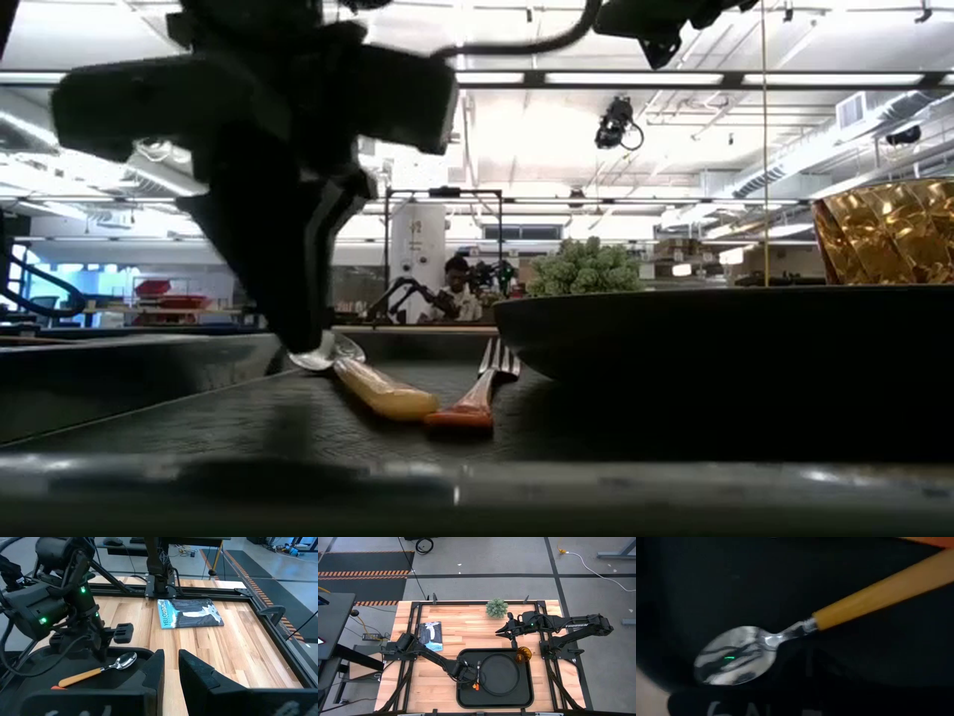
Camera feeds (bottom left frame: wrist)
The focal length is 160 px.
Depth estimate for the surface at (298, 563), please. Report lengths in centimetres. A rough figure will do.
357 cm
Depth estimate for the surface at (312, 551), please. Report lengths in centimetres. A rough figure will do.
412 cm
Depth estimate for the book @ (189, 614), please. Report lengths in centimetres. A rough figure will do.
59 cm
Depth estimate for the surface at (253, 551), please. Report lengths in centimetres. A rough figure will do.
405 cm
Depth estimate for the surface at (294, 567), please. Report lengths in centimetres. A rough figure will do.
336 cm
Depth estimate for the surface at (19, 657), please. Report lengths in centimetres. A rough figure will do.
42 cm
